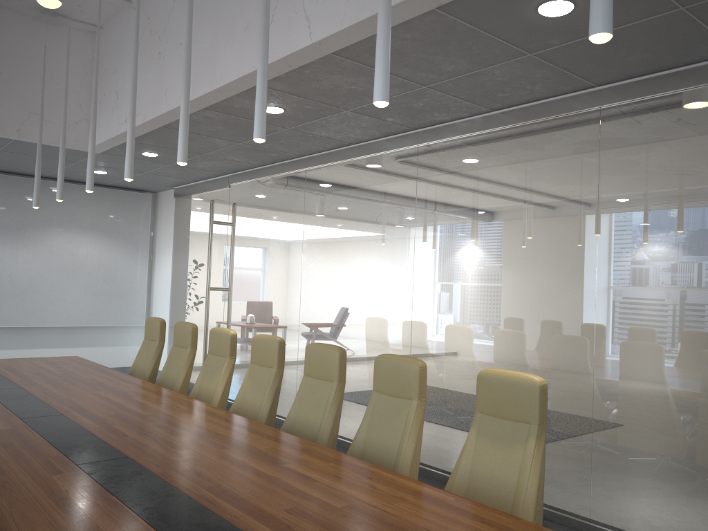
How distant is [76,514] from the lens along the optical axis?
2.42 m

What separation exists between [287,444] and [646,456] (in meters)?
2.68

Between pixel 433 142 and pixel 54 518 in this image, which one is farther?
pixel 433 142

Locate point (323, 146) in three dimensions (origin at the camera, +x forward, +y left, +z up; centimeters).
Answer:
(732, 36, 142)

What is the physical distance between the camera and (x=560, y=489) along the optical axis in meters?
4.96

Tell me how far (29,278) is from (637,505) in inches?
374

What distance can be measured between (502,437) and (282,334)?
5.09 m

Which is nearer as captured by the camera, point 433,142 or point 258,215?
point 433,142

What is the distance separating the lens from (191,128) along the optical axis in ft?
22.0

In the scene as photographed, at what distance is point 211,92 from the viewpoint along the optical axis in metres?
5.38

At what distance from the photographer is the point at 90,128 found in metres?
5.71

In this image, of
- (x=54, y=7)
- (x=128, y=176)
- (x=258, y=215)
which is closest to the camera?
(x=54, y=7)

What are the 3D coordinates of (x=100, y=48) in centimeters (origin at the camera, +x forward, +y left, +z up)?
(774, 320, 274)

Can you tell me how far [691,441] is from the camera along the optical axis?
167 inches

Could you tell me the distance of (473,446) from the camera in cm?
347

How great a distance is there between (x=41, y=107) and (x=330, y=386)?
17.4ft

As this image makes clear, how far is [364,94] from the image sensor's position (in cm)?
528

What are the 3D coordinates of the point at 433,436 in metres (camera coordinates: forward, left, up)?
(6.03, -0.78, -1.68)

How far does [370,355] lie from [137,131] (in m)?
3.61

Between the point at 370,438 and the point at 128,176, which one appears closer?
the point at 370,438

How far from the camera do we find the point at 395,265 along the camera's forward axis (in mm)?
6559

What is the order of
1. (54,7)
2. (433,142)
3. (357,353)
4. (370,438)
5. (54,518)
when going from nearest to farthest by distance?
1. (54,7)
2. (54,518)
3. (370,438)
4. (433,142)
5. (357,353)

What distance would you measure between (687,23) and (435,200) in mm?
2866
